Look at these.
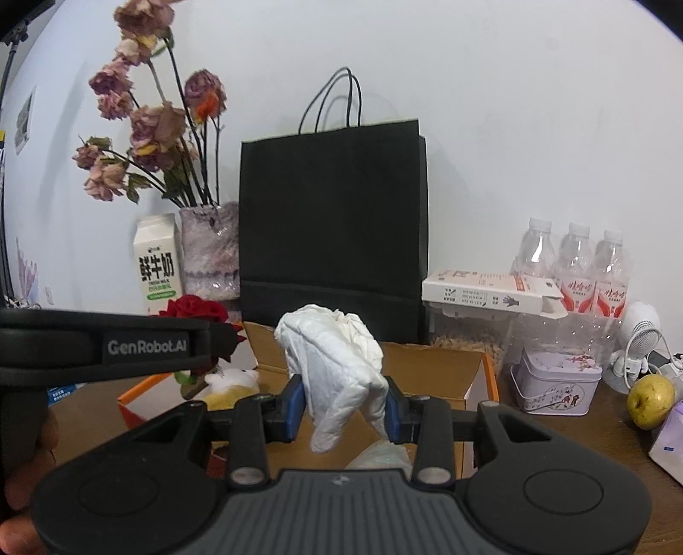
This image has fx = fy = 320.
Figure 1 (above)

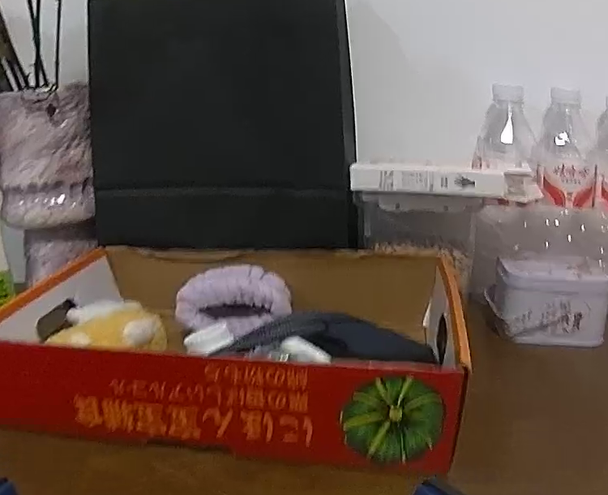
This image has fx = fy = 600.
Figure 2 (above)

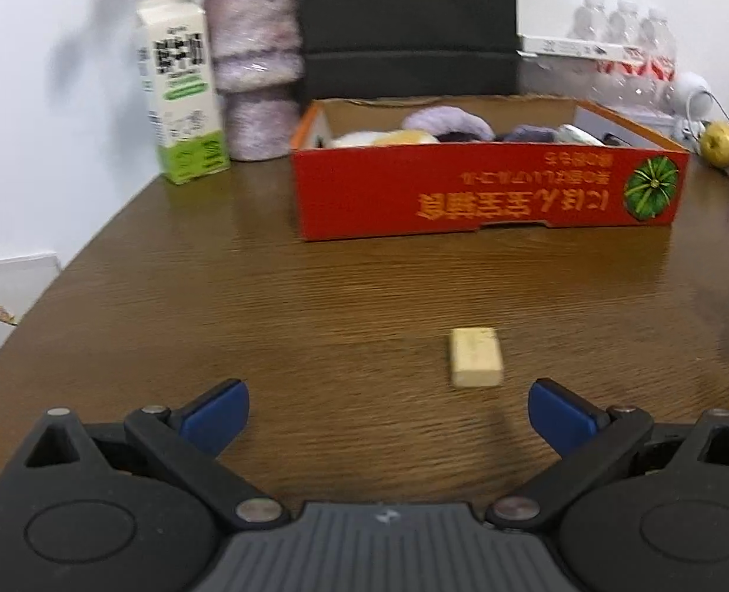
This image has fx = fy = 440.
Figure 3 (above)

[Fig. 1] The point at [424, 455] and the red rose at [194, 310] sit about 15cm from each other.
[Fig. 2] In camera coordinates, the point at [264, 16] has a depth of 51cm.
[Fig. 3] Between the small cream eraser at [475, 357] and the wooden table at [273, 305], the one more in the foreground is the small cream eraser.
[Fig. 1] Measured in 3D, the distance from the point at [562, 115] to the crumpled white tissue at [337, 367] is 48cm.
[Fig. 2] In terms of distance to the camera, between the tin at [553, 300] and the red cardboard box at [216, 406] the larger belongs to the tin.
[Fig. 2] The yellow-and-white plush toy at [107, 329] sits 41cm from the camera.
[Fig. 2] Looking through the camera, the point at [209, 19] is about 52cm away.
